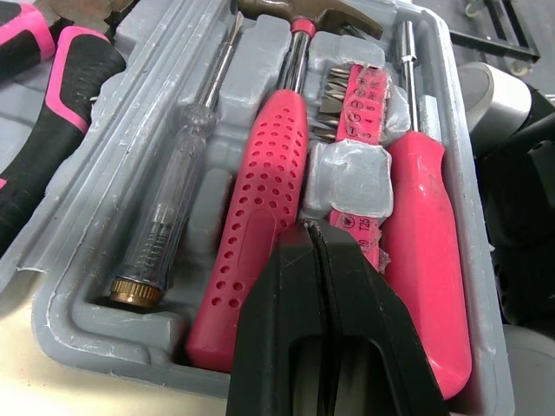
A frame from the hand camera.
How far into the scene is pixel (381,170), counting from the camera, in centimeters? around 11.9 cm
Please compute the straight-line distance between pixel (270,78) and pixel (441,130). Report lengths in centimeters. around 7.4 cm
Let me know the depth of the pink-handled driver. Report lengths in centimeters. around 10.2 cm
